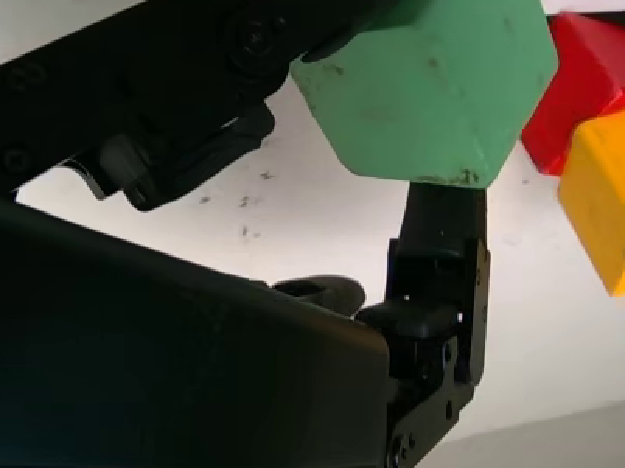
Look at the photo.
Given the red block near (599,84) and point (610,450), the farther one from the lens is point (610,450).
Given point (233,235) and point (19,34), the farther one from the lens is point (233,235).
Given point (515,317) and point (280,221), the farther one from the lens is point (515,317).
